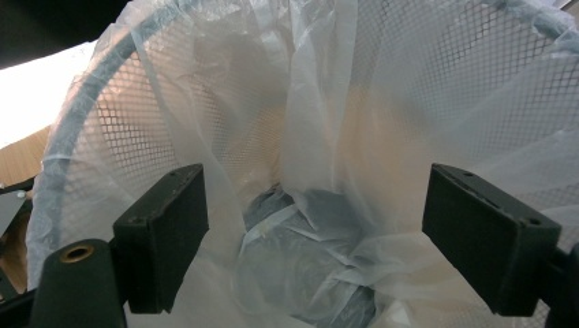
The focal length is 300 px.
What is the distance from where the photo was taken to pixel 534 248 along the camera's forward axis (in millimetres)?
65

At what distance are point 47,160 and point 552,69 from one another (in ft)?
0.701

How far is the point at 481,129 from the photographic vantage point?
0.174 metres

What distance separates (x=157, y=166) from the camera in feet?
0.533

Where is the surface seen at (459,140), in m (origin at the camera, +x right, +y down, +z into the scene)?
(0.110, -0.015, 0.191)

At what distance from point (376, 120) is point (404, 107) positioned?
3.0cm

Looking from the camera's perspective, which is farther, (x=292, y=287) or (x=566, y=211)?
(x=292, y=287)

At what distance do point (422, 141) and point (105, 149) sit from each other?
0.199m

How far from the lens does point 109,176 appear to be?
0.119m

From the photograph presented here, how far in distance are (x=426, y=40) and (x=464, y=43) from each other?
2.0 cm

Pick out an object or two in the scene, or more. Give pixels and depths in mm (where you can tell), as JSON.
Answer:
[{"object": "crumpled silvery wad", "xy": [307, 267], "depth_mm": 335}, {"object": "clear plastic bag", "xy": [321, 103]}]

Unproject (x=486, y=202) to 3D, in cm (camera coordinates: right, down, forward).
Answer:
(5.0, 1.0, 7.4)

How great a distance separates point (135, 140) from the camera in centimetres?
14.2

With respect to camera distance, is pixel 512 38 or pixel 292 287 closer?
pixel 512 38

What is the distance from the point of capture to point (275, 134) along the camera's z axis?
0.904ft

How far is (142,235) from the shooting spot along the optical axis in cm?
6.5

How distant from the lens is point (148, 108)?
0.145 m

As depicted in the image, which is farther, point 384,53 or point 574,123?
point 384,53
